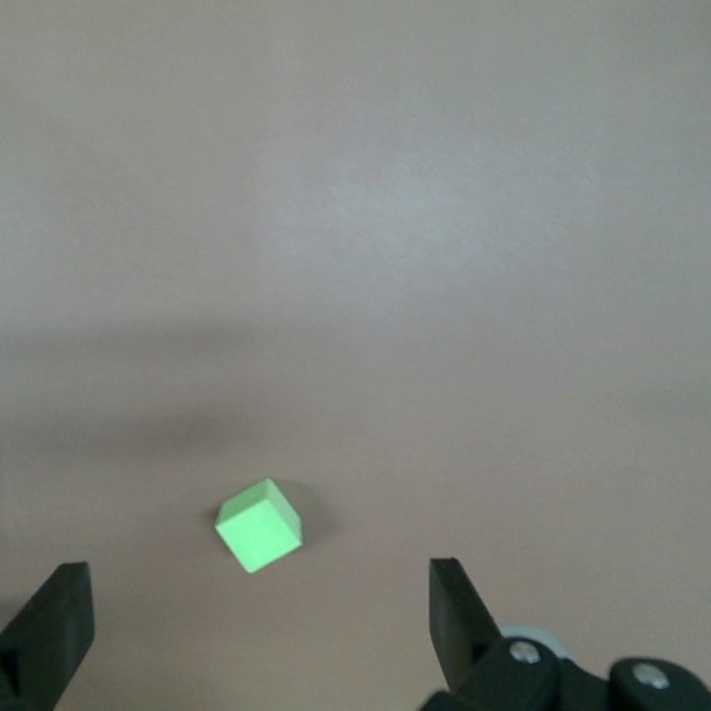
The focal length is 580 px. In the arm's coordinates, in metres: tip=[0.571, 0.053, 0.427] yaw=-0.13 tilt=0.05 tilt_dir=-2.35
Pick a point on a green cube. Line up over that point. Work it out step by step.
Green cube: pixel (259, 526)
Going straight down, the gripper lands at: (298, 351)
Error right in the image ≈ -0.038 m
Error up in the image ≈ -0.161 m
Image right, in the arm's axes = (cos(yaw), sin(yaw)) = (cos(-0.13), sin(-0.13)) = (0.992, -0.130)
Image up, in the arm's axes = (-sin(yaw), cos(yaw)) = (0.130, 0.992)
Move = error right × image right + error up × image up = -0.038 × (0.992, -0.130) + (-0.161) × (0.130, 0.992) = (-0.059, -0.155) m
Target = tip + move = (0.571, 0.053) + (-0.059, -0.155) = (0.512, -0.102) m
Distance to move = √((-0.059)² + (-0.155)²) = 0.166 m
Lined up to begin with (within 0.02 m)? 0.166 ≥ 0.02, so no
